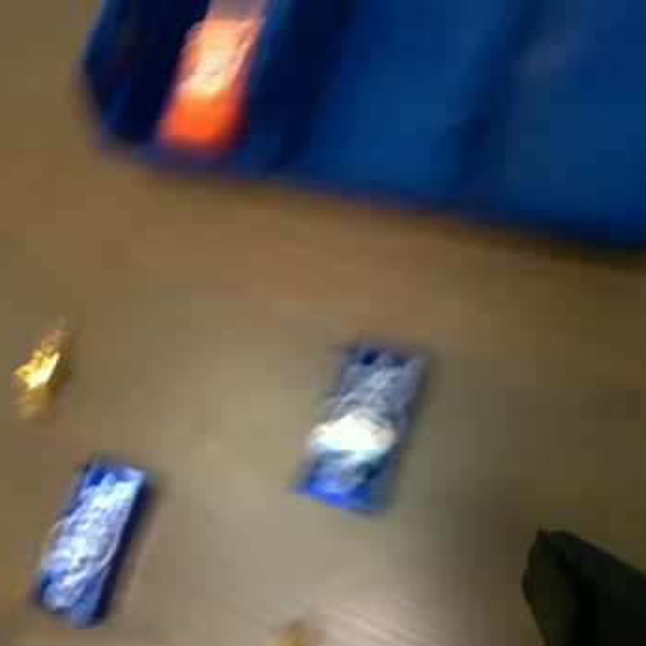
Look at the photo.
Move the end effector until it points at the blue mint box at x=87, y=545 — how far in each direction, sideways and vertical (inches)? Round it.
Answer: 3 inches to the left; 7 inches down.
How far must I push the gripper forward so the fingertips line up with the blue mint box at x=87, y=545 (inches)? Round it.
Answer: 6 inches.
